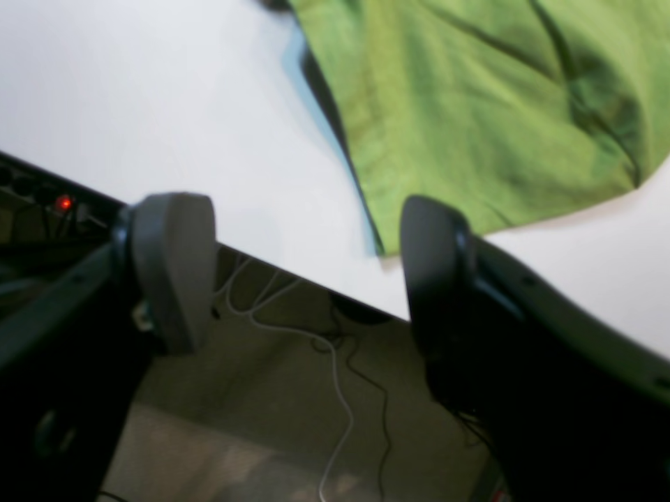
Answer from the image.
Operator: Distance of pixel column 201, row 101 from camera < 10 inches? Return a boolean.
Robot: true
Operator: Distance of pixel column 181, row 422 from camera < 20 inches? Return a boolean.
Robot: false
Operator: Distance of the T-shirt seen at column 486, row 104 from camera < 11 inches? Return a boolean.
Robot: true
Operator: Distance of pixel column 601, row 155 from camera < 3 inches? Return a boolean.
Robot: false
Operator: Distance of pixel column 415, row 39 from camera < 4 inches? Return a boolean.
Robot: false
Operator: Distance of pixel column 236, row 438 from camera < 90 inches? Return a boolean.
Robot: true
